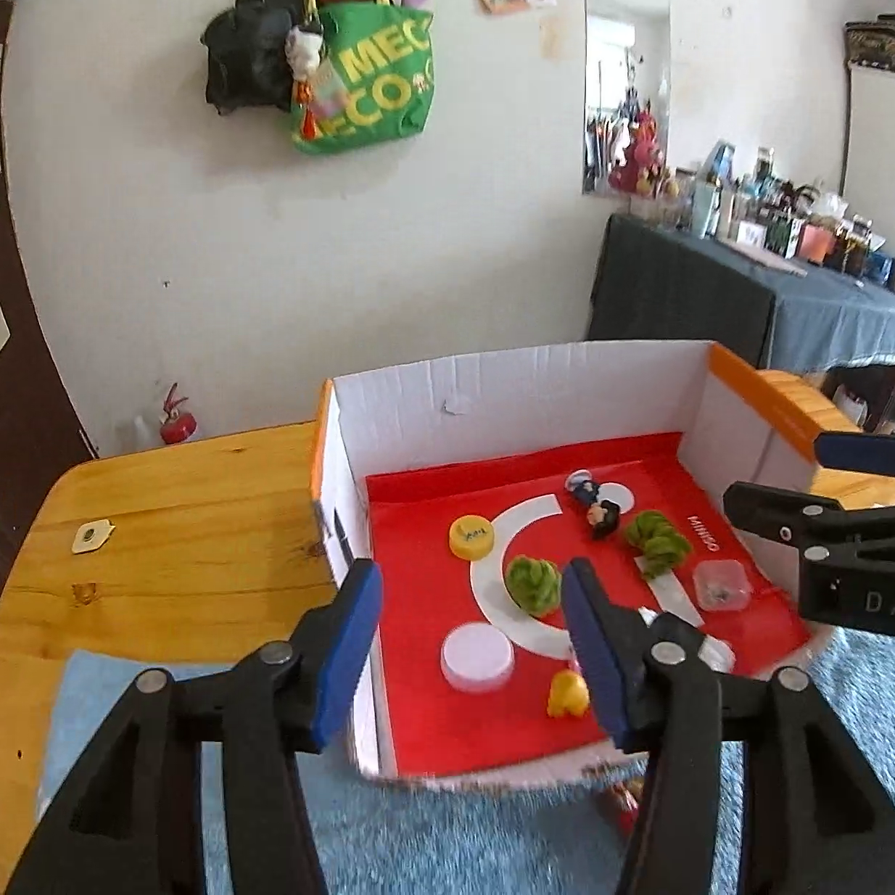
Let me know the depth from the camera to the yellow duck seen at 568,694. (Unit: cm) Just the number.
19.0
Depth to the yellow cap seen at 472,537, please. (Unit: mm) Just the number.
284
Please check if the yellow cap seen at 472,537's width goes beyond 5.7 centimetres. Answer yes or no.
no
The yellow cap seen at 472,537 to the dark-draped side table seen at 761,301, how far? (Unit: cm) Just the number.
77.9
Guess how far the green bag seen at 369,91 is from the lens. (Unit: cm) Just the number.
71.6
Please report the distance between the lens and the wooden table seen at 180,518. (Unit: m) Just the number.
0.322
